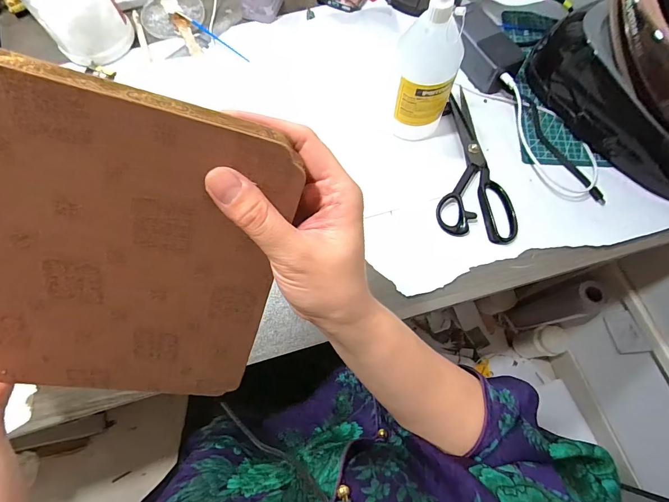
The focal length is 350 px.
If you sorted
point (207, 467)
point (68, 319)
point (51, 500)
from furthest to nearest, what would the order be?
1. point (51, 500)
2. point (207, 467)
3. point (68, 319)

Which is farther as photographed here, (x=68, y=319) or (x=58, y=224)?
(x=68, y=319)

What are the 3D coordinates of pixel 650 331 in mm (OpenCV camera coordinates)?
(722, 184, 801)

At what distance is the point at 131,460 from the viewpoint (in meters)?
1.045

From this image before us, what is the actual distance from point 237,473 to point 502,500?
8.84 inches

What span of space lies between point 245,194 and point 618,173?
0.529 meters

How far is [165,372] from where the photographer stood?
0.279 meters

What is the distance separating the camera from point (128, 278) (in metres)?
0.217

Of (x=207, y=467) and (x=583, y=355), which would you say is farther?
(x=583, y=355)

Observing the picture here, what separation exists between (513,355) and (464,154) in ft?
3.061

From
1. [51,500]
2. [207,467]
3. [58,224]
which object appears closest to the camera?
[58,224]

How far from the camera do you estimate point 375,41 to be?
48.8 centimetres

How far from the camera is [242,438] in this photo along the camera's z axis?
0.388 m

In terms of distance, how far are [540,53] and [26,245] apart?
643 mm

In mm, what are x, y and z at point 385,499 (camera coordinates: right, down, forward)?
(34, 164, 232)

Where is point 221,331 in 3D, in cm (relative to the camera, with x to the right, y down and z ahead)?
(-8.3, 5.9, 25.7)

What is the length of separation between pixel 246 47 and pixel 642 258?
2.820ft

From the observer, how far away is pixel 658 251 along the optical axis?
2.217 feet

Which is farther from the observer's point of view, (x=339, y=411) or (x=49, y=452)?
(x=49, y=452)

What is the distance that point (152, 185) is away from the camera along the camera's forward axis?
18.0 centimetres

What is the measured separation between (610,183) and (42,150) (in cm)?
59.5

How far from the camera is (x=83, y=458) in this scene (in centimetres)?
100.1

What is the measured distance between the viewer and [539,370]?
46.03 inches
